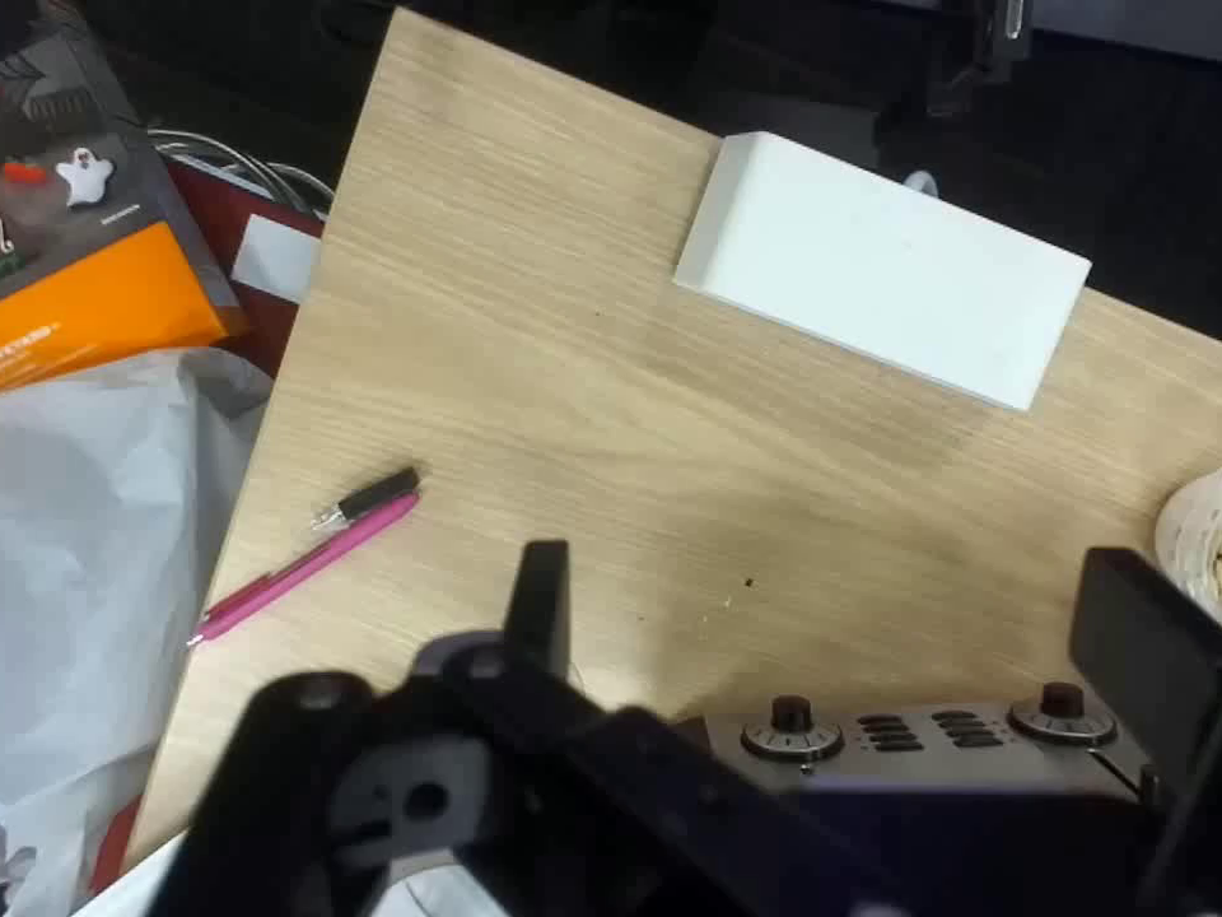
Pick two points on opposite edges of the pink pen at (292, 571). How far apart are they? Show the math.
Physical size: about 13.9 cm
Edges: (194, 636), (414, 493)
Size in the image = sqrt((414 - 194)^2 + (636 - 493)^2) = 262 px
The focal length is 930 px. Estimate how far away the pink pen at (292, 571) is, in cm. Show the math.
Depth = focal length * physical size / size in the image = 930 * 13.9 / 262 = 49.3 cm
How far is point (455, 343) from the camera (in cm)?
49.0
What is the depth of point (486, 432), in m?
0.498
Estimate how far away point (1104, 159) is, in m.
1.261
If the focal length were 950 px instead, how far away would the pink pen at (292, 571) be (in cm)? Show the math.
Depth = focal length * physical size / size in the image = 950 * 13.9 / 262 = 50.4 cm
